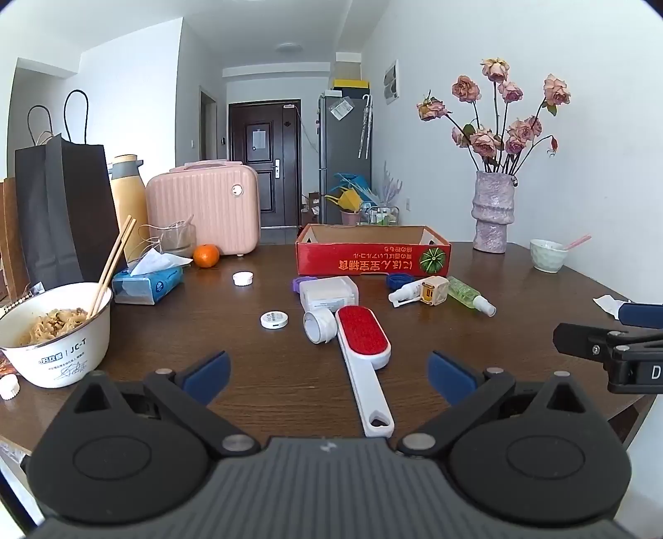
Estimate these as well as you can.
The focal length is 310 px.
The camera sees the surface at (x=453, y=350) at a depth of 0.38 m.
The surface at (x=289, y=121) lies at roughly 4.51 m from the camera.
Comparing how far the surface at (x=449, y=177) and the surface at (x=285, y=13) are from the camera, the farther is the surface at (x=285, y=13).
The actual distance between the surface at (x=318, y=43) and the surface at (x=285, y=13) is close to 0.99 m.
The z-distance from the camera to the surface at (x=546, y=325) is 0.42 m.
